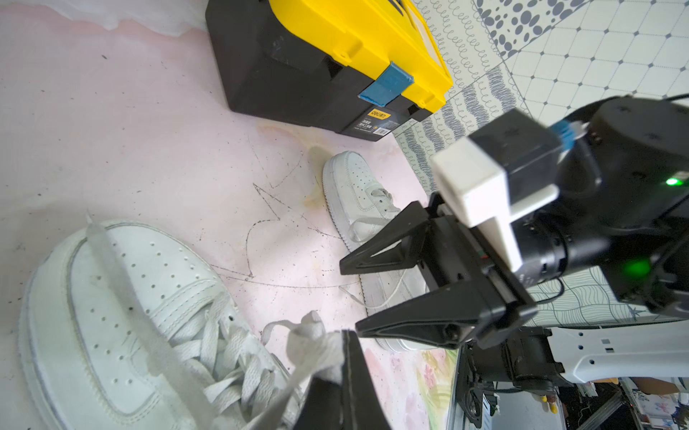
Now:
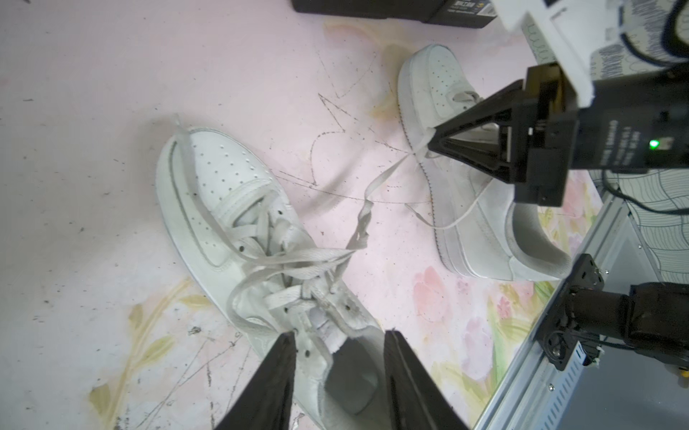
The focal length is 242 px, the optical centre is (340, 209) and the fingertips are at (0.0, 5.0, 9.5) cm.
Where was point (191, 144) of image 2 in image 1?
[109, 243]
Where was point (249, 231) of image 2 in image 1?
[191, 350]
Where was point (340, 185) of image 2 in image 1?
[277, 274]
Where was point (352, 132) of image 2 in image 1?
[286, 219]
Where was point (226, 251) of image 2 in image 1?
[151, 386]
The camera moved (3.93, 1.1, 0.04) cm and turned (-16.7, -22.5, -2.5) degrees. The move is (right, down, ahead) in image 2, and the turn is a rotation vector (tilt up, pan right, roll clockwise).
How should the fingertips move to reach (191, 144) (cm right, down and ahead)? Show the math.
In image 1: (109, 243)
Lens distortion: small
Without the rotation = (109, 243) rotated by (16.7, 22.5, 2.5) degrees = (246, 165)
Parallax in x = 246 - 191 = 55 px
Pixels from centre = 246 - 340 = -94 px
Depth = (focal length · move right - pixels from centre · move ahead) / parallax = (242 · 3.93 - (-94) · 0.04) / 55 = (951.06 - (-3.76)) / 55 = 954.82 / 55 = 17.4 cm
Right of the camera ≈ -10.7 cm
Down from the camera ≈ -4.3 cm
From the fingertips = (right, down, depth) - fingertips = (-10.7, -4.3, 17.4) - (0.0, 5.0, 9.5) = (-10.7, -9.3, 7.9) cm
Would the fingertips close on that exact spot? no
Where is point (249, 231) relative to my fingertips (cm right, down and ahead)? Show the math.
In image 1: (191, 350)
Lens distortion: small
Without the rotation = (191, 350) rotated by (16.7, 22.5, 2.5) degrees = (307, 252)
Parallax in x = 307 - 249 = 58 px
Pixels from centre = 307 - 340 = -33 px
Depth = (focal length · move right - pixels from centre · move ahead) / parallax = (242 · 3.93 - (-33) · 0.04) / 58 = (951.06 - (-1.32)) / 58 = 952.38 / 58 = 16.4 cm
Right of the camera = (x - centre x) · depth / focal length = (249 - 340) · 16.4 / 242 = -6.2 cm
Down from the camera = (y - centre y) · depth / focal length = (231 - 209) · 16.4 / 242 = 1.5 cm
From the fingertips = (right, down, depth) - fingertips = (-6.2, 1.5, 16.4) - (0.0, 5.0, 9.5) = (-6.2, -3.5, 6.9) cm
Would the fingertips close on that exact spot? no
